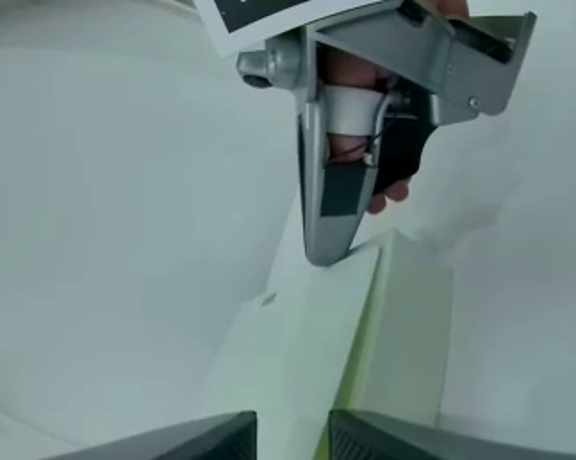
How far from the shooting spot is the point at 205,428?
0.221 feet

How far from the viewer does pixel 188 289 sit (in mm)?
558

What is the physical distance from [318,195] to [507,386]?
163 millimetres

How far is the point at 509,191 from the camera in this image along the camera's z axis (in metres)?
0.184

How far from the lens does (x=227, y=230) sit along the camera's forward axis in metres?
0.690

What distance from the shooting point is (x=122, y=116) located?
744 mm

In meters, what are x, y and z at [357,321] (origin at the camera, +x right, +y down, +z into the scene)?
(0.035, 0.045, 0.124)

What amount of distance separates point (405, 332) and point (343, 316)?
3.5cm

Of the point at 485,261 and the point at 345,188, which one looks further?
the point at 485,261

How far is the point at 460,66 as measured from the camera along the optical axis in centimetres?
10.1

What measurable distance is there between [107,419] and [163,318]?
224 mm

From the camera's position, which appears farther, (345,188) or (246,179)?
(246,179)

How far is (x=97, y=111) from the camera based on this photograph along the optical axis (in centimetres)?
71.1

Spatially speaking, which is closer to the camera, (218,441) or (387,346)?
(218,441)

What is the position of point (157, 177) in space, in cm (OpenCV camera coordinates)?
(-34.7, -14.9, 68.6)

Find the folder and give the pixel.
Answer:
(311, 402)

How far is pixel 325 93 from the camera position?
11.2 cm

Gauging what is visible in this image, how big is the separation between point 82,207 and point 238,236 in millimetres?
386
